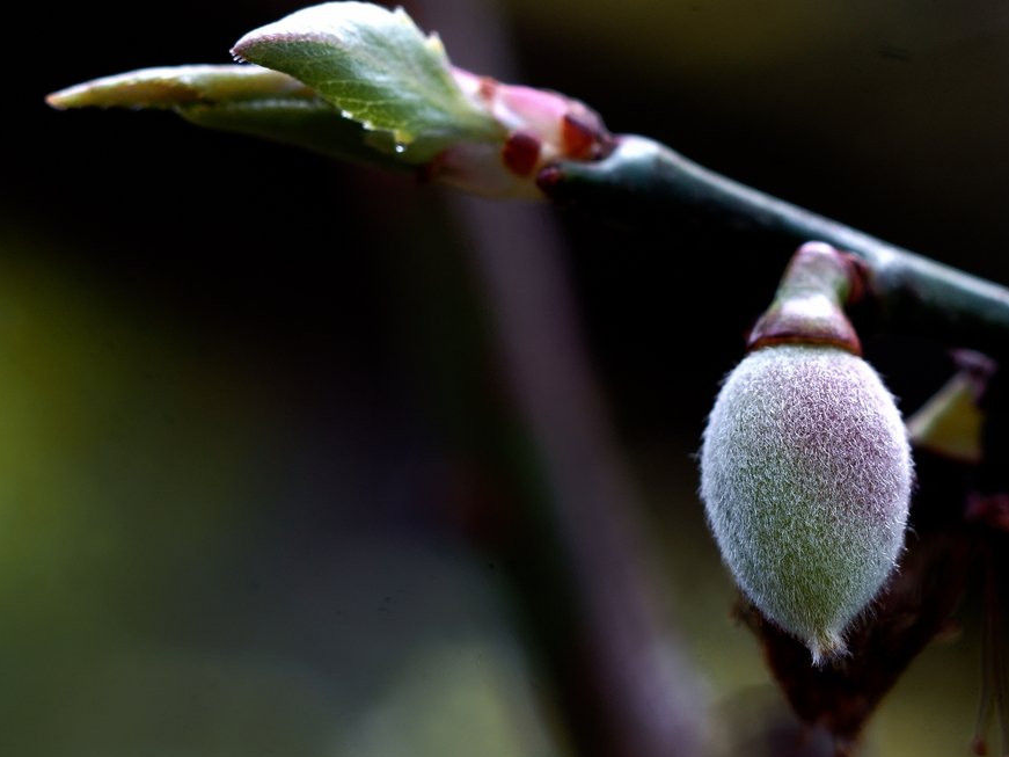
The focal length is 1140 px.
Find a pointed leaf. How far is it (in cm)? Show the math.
Pixel: (375, 75)
Endpoints: (267, 26), (503, 137)
Span in pixels = √((503 − 267)² + (137 − 26)²) = 261 px
Real span ≈ 1.1 cm
Depth = focal length × real span ÷ span in pixels = 1140 × 1.1 ÷ 261 = 4.8 cm
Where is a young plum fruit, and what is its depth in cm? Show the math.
Pixel: (806, 486)
Endpoints: (795, 343), (820, 663)
Span in pixels = √((820 − 795)² + (663 − 343)²) = 321 px
Real span ≈ 1.3 cm
Depth = focal length × real span ÷ span in pixels = 1140 × 1.3 ÷ 321 = 4.6 cm
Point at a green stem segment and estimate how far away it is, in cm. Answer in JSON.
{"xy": [887, 270], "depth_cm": 5.4}
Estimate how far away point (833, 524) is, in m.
0.046
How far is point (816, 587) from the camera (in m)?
0.046
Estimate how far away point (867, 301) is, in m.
0.053
